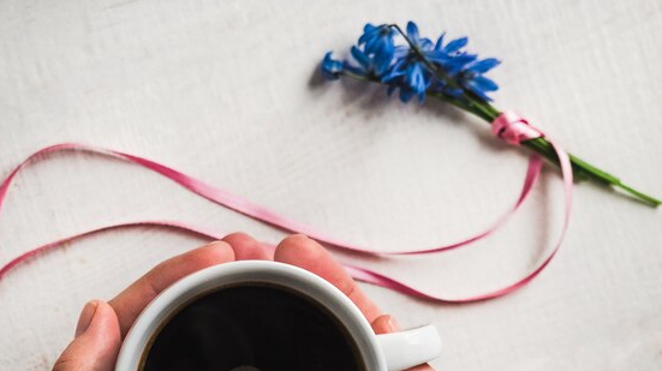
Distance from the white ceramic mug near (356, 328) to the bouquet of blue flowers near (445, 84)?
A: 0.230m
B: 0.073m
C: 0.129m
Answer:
C
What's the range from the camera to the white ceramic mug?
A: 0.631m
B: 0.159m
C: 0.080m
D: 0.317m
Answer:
D
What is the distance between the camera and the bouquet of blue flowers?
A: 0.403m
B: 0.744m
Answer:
A
